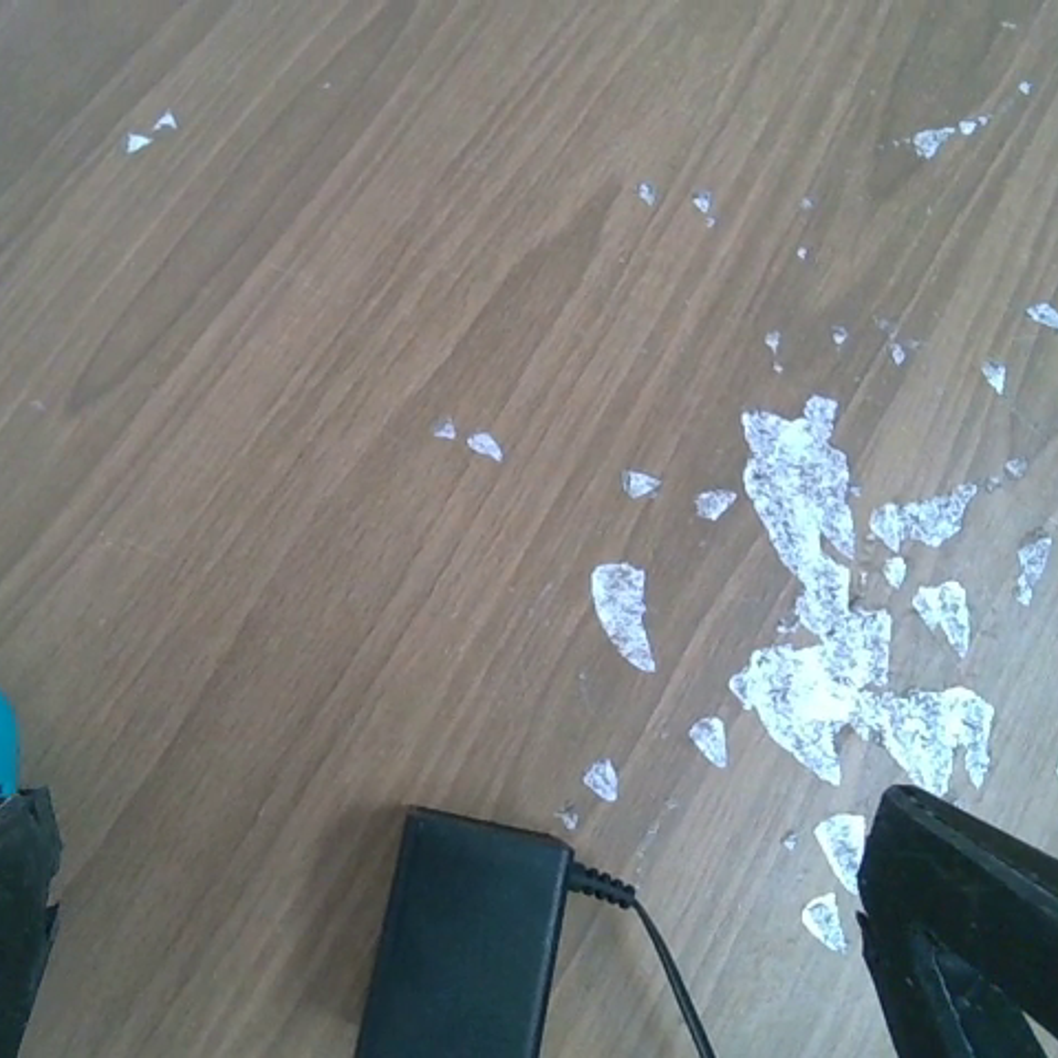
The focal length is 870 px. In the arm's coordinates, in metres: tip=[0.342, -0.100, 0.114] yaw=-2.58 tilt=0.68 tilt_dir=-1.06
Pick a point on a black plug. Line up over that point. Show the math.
Black plug: pixel (463, 959)
Spot straight below the gripper: (437, 801)
Gap right in the picture ≈ 0.004 m
Gap up in the picture ≈ -0.029 m
Picture right, in the arm's axes = (cos(yaw), sin(yaw)) = (cos(-2.58), sin(-2.58)) = (-0.846, -0.533)
Picture up, in the arm's axes = (-sin(yaw), cos(yaw)) = (0.533, -0.846)
Move = gap right × picture right + gap up × picture up = 0.004 × (-0.846, -0.533) + (-0.029) × (0.533, -0.846) = (-0.019, 0.022) m
Target = tip + move = (0.342, -0.100) + (-0.019, 0.022) = (0.323, -0.078) m
Length of the move = √((-0.019)² + 0.022²) = 0.029 m
Lined up to begin with (within 0.02 m)? 0.029 ≥ 0.02, so no
